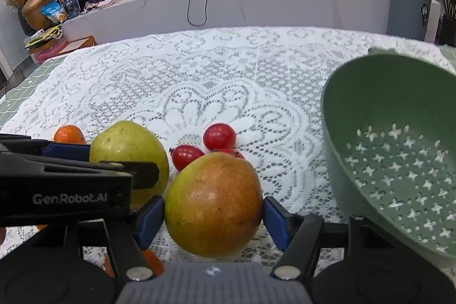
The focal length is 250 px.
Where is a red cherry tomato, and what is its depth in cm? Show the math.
Location: (218, 137)
Edges: (202, 138), (235, 134)
Apparent span = sqrt((235 - 202)**2 + (138 - 134)**2) = 33 px
True span ~ 3.2 cm
Distance = focal length * true span / apparent span = 250 * 3.2 / 33 = 24.2 cm
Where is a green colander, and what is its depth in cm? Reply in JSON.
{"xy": [405, 126], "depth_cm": 21.3}
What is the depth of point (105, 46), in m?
0.559
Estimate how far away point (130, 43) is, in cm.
52.6
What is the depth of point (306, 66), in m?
0.338
